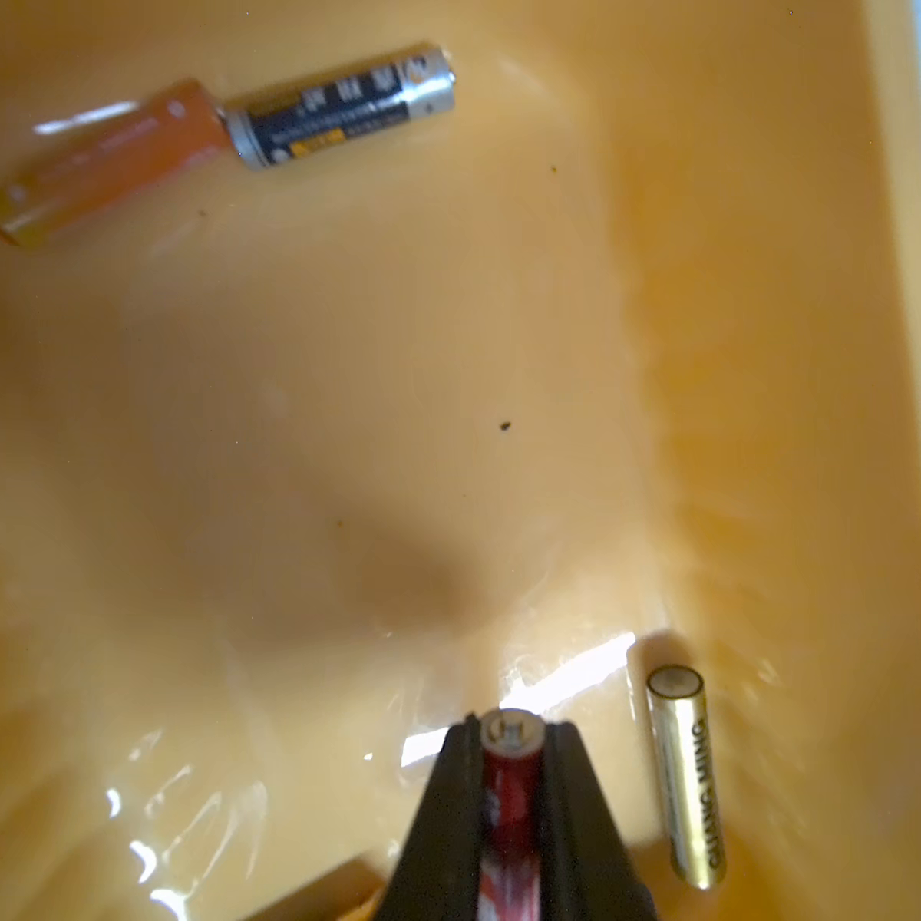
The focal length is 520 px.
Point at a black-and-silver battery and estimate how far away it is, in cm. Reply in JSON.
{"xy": [299, 123], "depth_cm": 9.5}
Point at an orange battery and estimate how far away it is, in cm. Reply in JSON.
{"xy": [166, 136], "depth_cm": 9.3}
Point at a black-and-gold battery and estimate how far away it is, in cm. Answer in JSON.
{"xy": [672, 685], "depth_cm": 12.1}
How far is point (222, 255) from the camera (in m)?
0.105
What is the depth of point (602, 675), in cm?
12.6
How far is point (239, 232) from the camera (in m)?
0.105
